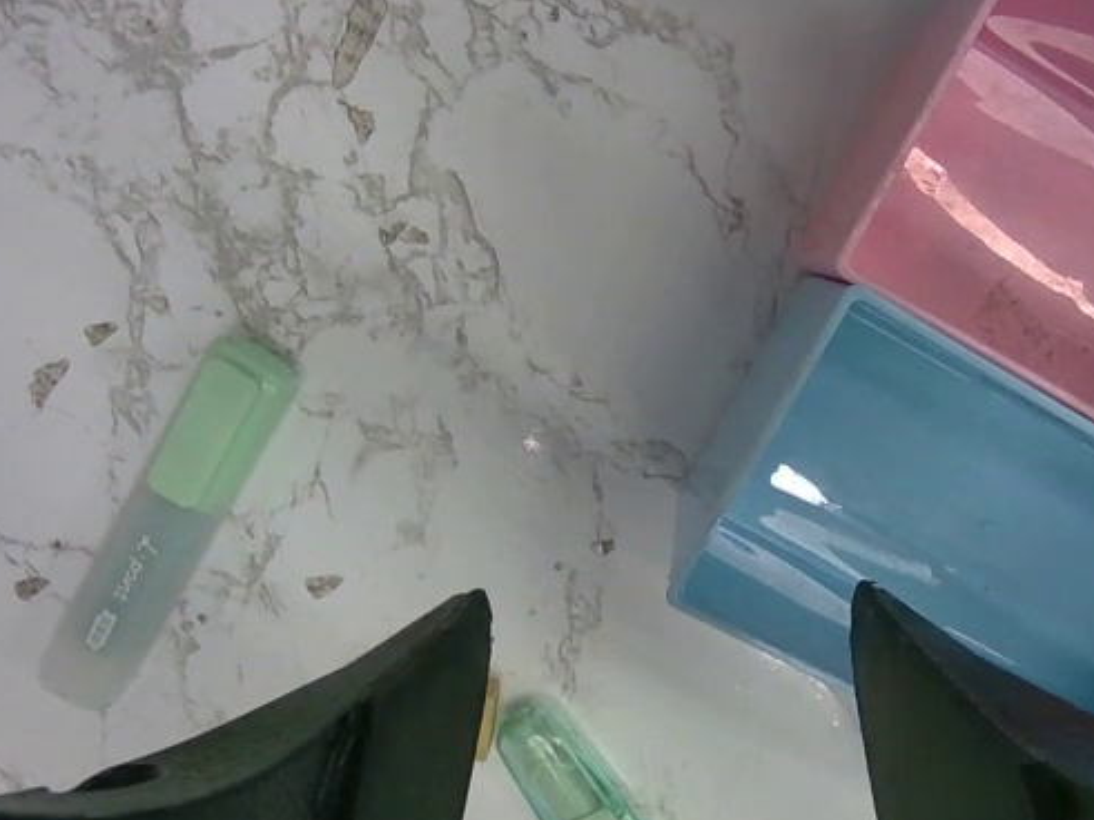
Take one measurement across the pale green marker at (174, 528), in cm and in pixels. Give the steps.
Actual size ≈ 2.4 cm
Opposite edges: (127, 502), (206, 546)
Size in pixels = √((206 - 127)² + (546 - 502)²) = 90 px
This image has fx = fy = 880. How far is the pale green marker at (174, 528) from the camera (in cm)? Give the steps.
Distance from the camera = focal length · actual size / size in pixels = 880 · 2.4 / 90 = 23.5 cm
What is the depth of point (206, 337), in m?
0.236
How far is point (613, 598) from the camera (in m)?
0.257
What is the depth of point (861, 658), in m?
0.140
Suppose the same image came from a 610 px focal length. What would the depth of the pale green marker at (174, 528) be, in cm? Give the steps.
Distance from the camera = focal length · actual size / size in pixels = 610 · 2.4 / 90 = 16.3 cm
